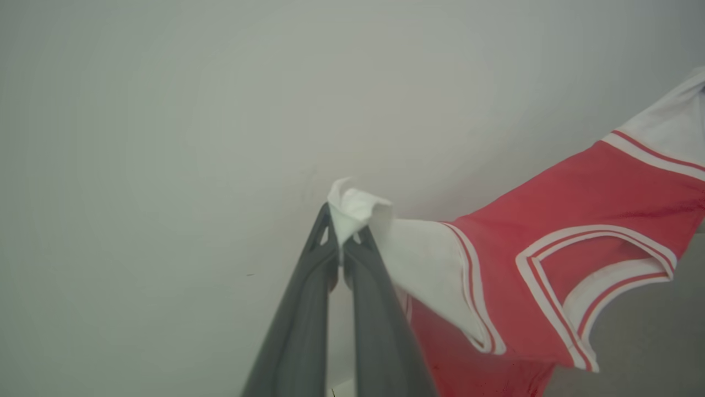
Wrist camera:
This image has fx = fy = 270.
[request] Find the distance between pixel (x=254, y=225) and the camera.
Options: 842 mm | 358 mm | 549 mm
[reply] 358 mm
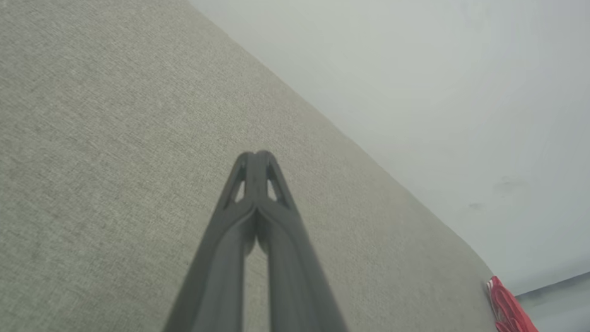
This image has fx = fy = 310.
[request] Find the distance between pixel (x=83, y=124) and the camera.
Options: 752 mm | 185 mm | 92 mm | 373 mm
[reply] 185 mm
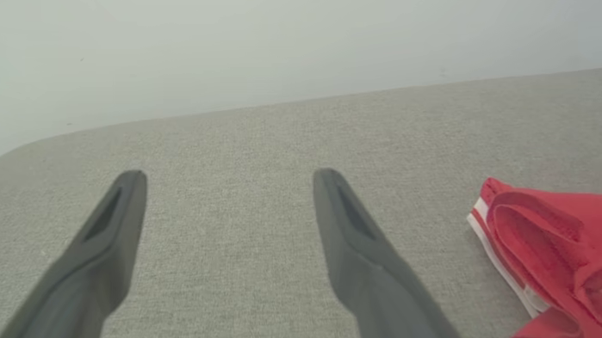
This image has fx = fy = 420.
[request] Find the distance between pixel (x=580, y=237) and the camera.
Options: 352 mm | 216 mm | 572 mm
[reply] 216 mm
